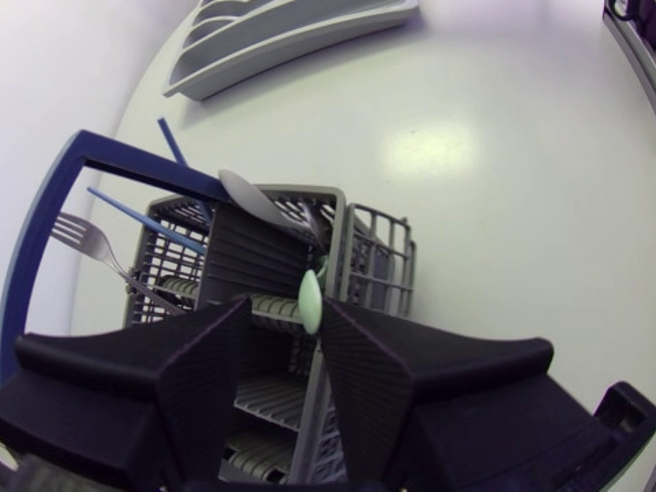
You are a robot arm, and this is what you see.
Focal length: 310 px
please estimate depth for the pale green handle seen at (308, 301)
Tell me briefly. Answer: I'd say 4.8 in.
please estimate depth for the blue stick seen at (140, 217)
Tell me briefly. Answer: I'd say 7.2 in.
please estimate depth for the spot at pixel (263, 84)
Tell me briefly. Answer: I'd say 13.7 in.
